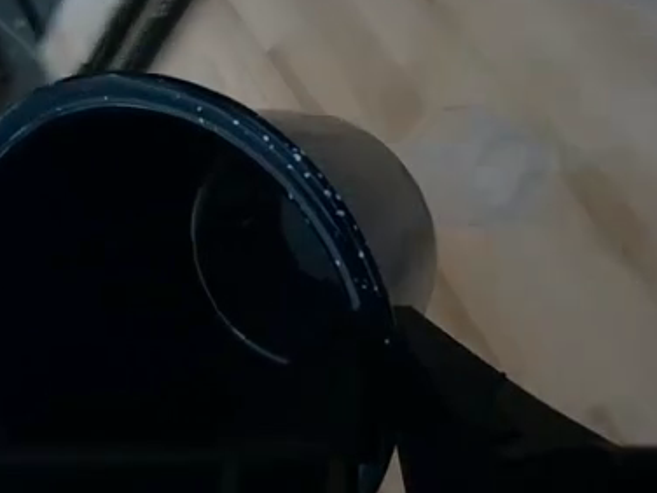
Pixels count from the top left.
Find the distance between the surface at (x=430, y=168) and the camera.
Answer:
approximately 440 millimeters
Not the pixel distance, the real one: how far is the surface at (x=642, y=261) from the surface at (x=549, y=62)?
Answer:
approximately 146 millimeters
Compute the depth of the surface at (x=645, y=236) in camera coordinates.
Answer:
approximately 355 millimeters
